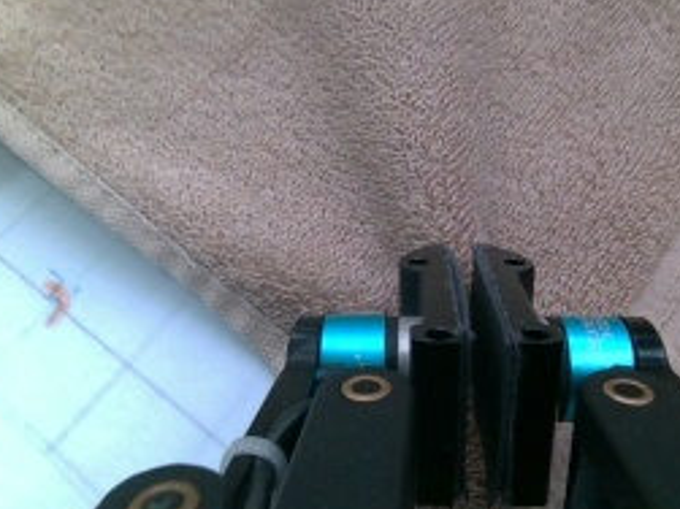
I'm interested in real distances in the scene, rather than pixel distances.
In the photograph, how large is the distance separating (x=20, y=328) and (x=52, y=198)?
0.030m

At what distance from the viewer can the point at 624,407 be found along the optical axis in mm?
65

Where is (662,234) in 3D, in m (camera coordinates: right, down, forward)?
(0.070, -0.004, 0.120)

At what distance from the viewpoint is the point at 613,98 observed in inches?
5.83

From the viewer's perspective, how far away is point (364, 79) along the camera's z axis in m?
0.147

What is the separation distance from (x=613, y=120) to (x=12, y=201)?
14.8 centimetres

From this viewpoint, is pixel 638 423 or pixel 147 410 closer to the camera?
pixel 638 423

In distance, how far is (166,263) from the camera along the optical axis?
11.8 centimetres

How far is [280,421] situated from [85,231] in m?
0.083

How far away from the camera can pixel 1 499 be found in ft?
0.377

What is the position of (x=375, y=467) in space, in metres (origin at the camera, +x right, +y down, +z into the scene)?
(0.004, 0.021, 0.059)

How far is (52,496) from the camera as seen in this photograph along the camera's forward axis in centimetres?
11.4

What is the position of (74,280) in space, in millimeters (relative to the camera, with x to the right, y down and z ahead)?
(-57, 6, 135)

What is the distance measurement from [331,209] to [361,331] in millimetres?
48

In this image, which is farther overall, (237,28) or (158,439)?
(237,28)

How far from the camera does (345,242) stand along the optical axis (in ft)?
0.397

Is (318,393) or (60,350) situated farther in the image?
(60,350)

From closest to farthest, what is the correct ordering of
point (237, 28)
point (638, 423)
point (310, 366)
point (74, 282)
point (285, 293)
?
point (638, 423) < point (310, 366) < point (285, 293) < point (74, 282) < point (237, 28)

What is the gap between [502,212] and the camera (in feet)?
0.408

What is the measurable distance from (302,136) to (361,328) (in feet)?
0.229

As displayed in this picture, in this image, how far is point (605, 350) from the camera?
0.075m

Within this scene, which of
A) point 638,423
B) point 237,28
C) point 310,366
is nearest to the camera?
point 638,423
